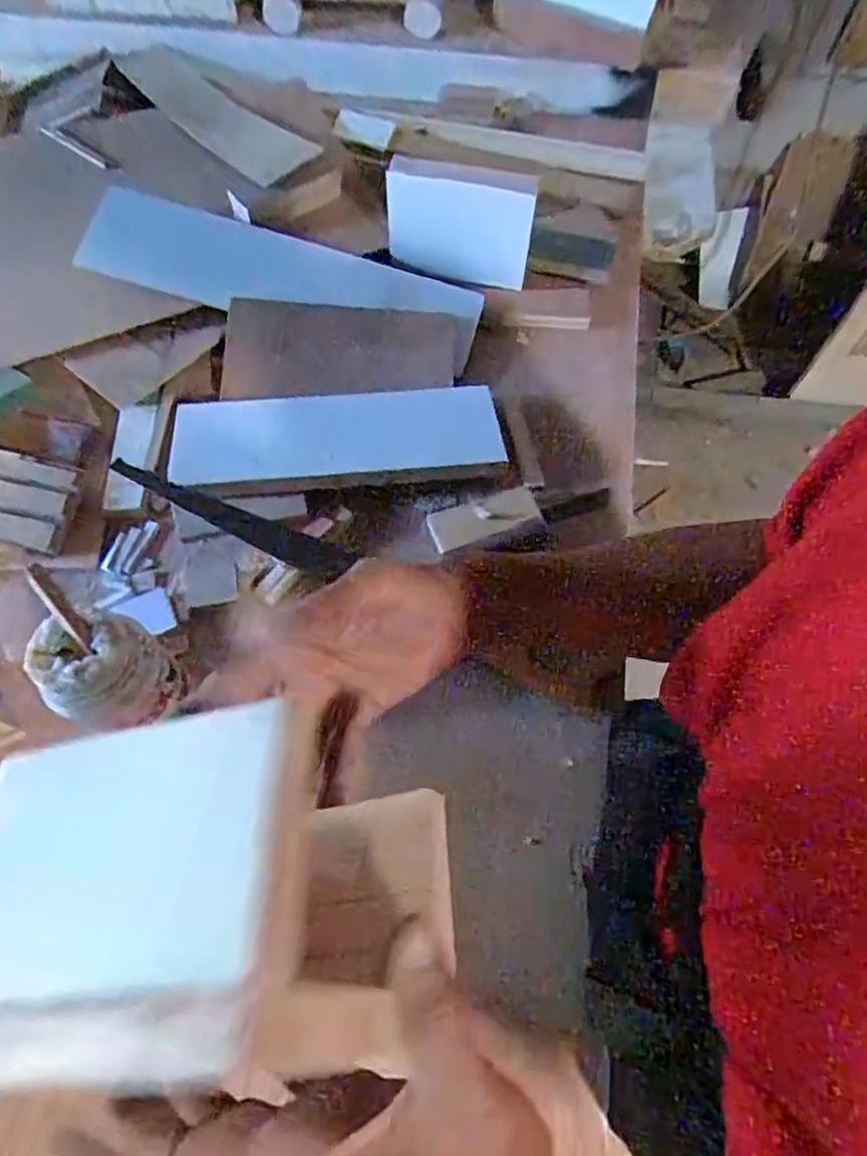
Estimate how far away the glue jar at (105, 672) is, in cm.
50.9
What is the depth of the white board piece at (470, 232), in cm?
74.7
